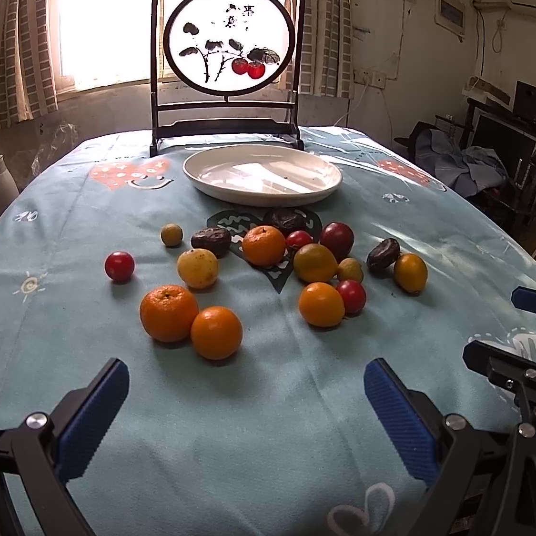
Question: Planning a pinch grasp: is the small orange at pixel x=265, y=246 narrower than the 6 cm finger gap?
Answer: Yes

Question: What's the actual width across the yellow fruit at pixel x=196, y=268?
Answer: About 3.7 cm

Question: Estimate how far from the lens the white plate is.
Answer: About 48.1 cm

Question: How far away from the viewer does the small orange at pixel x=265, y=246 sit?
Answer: About 28.7 cm

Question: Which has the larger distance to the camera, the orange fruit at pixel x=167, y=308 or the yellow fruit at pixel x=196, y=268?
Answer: The yellow fruit

